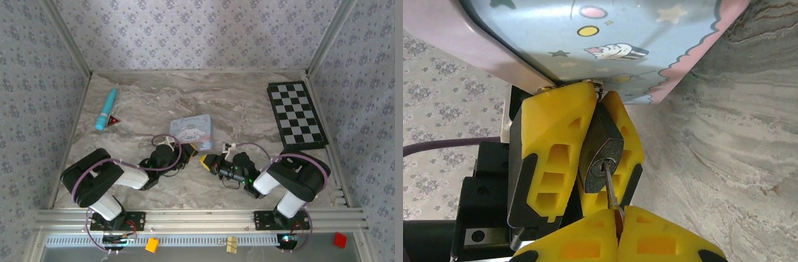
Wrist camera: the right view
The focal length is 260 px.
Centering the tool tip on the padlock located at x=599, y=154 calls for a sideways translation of 0.7 centimeters to the left.
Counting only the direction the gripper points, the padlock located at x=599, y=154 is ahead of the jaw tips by 2.1 centimeters.
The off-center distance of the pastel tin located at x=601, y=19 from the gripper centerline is 0.5 centimeters to the left.
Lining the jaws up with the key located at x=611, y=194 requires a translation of 0.2 centimeters to the left and 0.4 centimeters up.
